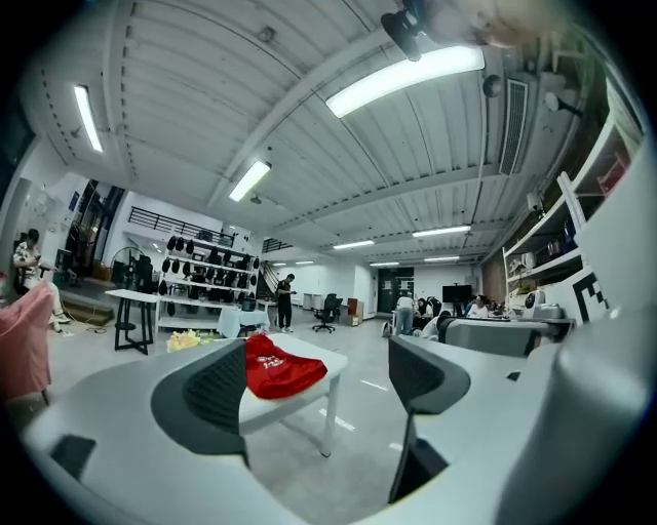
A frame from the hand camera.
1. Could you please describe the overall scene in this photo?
This is a wide, fisheye view of a large indoor workspace with a pale ceiling and long bright lights. Pale furniture and dark curved gripper parts fill the foreground, with a piece of fabric lying on a white table just beyond. Several people are standing or sitting further back, among shelves, chairs and other equipment.
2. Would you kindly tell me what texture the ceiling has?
The ceiling has a ribbed, corrugated texture with parallel ridges.
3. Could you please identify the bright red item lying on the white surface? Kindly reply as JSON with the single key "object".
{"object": "folded or crumpled piece of fabric"}
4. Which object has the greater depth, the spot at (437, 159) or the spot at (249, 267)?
the spot at (249, 267)
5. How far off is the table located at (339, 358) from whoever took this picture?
0.80 m
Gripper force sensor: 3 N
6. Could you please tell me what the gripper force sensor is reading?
The gripper force sensor is reading 3 N.
